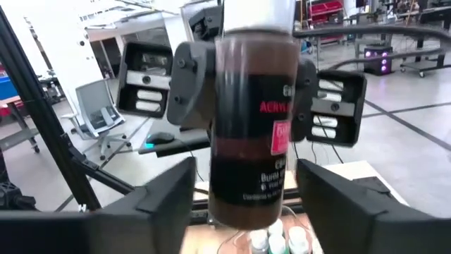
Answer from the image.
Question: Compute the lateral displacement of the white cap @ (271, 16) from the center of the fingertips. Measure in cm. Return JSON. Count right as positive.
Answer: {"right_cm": 0.7}

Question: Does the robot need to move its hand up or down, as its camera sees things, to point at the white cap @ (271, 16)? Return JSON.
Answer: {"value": "up"}

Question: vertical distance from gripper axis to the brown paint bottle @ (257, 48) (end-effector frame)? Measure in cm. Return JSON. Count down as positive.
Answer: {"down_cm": -5.4}

